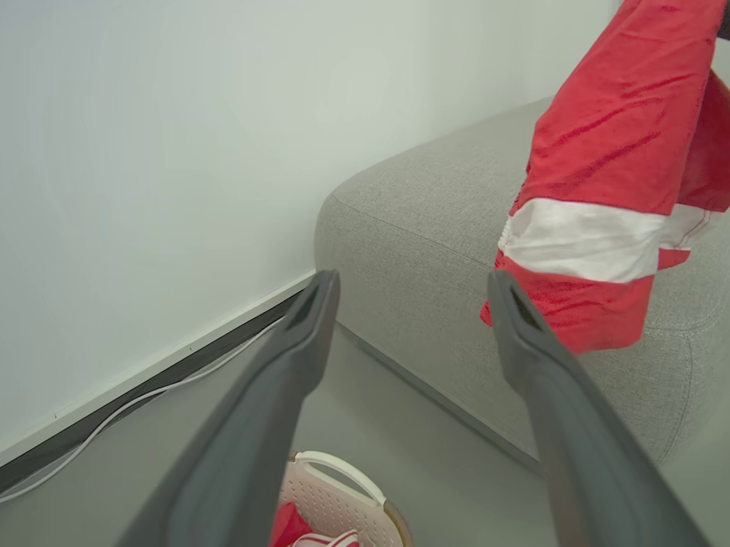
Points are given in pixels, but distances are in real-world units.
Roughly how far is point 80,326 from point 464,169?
0.563 meters

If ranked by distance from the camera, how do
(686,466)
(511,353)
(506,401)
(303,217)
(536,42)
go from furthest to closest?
1. (536,42)
2. (303,217)
3. (686,466)
4. (506,401)
5. (511,353)

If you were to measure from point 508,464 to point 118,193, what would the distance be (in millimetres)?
628

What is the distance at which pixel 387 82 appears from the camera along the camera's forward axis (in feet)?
2.344

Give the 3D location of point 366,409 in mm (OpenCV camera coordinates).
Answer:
(4, 213, 581)

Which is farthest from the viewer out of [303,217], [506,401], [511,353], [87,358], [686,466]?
[303,217]

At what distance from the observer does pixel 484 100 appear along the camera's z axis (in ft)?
3.184

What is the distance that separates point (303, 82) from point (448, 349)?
480mm

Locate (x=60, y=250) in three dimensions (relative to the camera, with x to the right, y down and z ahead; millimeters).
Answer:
(-370, -28, 472)

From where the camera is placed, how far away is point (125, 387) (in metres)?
0.589

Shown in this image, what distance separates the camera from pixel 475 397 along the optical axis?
426mm

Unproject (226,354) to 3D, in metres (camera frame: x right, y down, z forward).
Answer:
(-0.244, 0.145, 0.687)

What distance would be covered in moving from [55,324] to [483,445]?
595 mm

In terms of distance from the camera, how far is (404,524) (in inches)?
12.95

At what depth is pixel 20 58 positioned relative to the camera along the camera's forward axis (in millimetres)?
376

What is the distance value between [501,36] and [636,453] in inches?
43.10

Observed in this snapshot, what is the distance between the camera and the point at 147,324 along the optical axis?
58.7 centimetres

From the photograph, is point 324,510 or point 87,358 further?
point 87,358

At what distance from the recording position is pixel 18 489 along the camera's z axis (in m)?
0.513

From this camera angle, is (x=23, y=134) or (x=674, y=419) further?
(x=23, y=134)

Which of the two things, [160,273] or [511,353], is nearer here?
[511,353]

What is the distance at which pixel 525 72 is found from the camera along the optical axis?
103.4 cm

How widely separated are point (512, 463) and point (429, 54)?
2.549 ft
